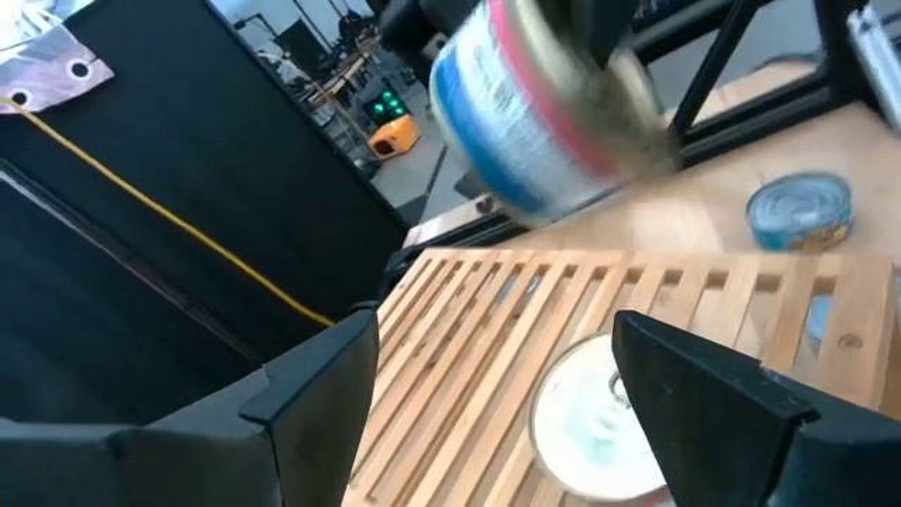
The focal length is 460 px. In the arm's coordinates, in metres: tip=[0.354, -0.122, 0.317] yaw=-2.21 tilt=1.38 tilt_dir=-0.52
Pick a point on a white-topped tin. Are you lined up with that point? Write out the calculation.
White-topped tin: pixel (591, 420)
Where the gripper would land if lowered vertically: below the picture
Error right in the picture ≈ -0.008 m
Error up in the picture ≈ 0.055 m
Picture right, in the arm's axes = (cos(yaw), sin(yaw)) = (cos(-2.21), sin(-2.21)) = (-0.597, -0.803)
Picture up, in the arm's axes = (-sin(yaw), cos(yaw)) = (0.803, -0.597)
Move = error right × picture right + error up × picture up = -0.008 × (-0.597, -0.803) + 0.055 × (0.803, -0.597) = (0.049, -0.026) m
Goal = tip + move = (0.354, -0.122) + (0.049, -0.026) = (0.403, -0.148) m
Length of the move = √(0.049² + (-0.026)²) = 0.055 m
Lined up (within 0.02 m)? 0.055 ≥ 0.02, so no
